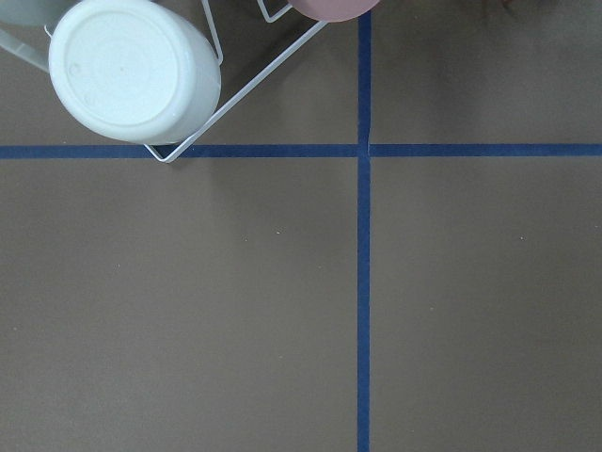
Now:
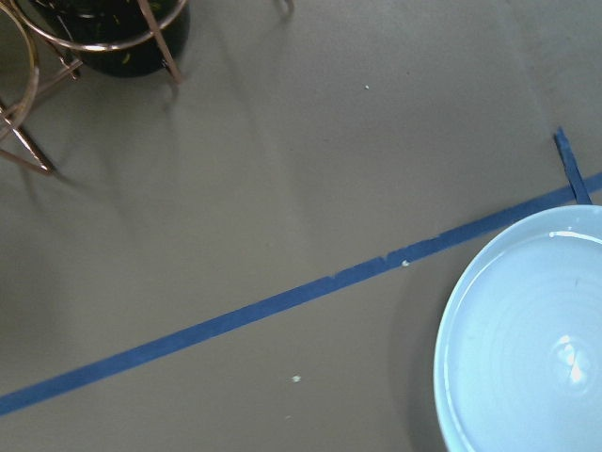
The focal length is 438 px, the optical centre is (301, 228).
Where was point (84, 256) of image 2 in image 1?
[503, 69]
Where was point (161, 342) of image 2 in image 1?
[531, 146]
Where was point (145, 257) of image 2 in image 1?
[541, 85]
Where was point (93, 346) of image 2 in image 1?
[488, 132]
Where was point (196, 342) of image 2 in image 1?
[552, 155]
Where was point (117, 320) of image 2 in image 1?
[508, 121]
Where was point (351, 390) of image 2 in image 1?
out of view
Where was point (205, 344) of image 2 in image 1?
[558, 159]
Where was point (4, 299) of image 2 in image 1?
[443, 79]
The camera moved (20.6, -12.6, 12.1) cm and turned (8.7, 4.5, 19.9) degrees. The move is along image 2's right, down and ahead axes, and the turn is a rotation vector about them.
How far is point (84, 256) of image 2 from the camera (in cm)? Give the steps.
Same point in image 1: (503, 69)
Lens distortion: small
Without the rotation = (503, 69) rotated by (-8.7, -4.5, -19.9) degrees = (405, 95)
Shift in x = 405 - 84 = 321 px
Pixels from centre = 405 - 301 = 104 px
Depth = (focal length * move right - pixels from centre * move ahead) / shift = (438 * 20.6 - 104 * 12.1) / 321 = (9022.8 - 1258.4) / 321 = 7764.4 / 321 = 24.2 cm
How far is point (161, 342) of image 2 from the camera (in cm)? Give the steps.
Same point in image 1: (531, 146)
Lens distortion: small
Without the rotation = (531, 146) rotated by (-8.7, -4.5, -19.9) degrees = (456, 151)
Shift in x = 456 - 161 = 295 px
Pixels from centre = 456 - 301 = 155 px
Depth = (focal length * move right - pixels from centre * move ahead) / shift = (438 * 20.6 - 155 * 12.1) / 295 = (9022.8 - 1875.5) / 295 = 7147.3 / 295 = 24.2 cm
